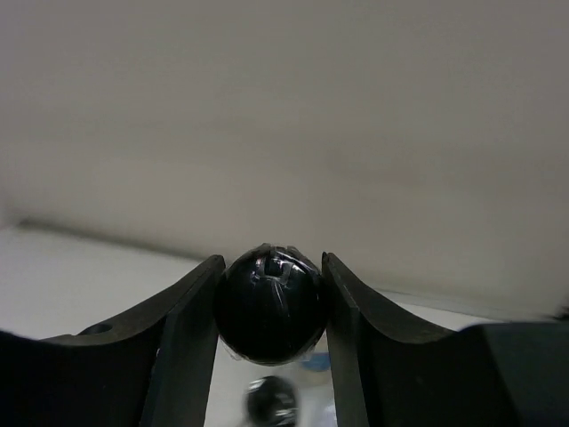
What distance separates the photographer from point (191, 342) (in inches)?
3.73

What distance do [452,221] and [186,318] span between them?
53.0 centimetres

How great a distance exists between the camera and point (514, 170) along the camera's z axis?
1.540 feet

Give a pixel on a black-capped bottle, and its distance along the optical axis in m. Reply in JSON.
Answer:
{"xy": [269, 307], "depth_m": 0.124}

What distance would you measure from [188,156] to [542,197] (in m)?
0.528

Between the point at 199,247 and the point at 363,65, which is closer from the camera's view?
the point at 363,65

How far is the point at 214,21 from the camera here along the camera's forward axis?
0.437 m

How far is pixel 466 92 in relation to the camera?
424 mm

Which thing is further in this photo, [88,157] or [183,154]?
[88,157]

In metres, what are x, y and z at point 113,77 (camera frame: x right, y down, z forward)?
(-0.256, -0.205, 0.516)

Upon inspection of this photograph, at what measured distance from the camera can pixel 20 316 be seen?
610 millimetres

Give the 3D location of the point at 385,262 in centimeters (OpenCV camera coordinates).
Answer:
(17.4, 8.2, 61.8)

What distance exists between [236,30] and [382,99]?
20.5 centimetres

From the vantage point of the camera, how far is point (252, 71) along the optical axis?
1.528ft

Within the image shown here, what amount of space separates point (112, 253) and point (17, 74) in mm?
359

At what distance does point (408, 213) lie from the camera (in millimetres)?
547

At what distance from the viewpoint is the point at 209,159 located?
0.569 metres

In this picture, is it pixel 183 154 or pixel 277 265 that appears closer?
pixel 277 265
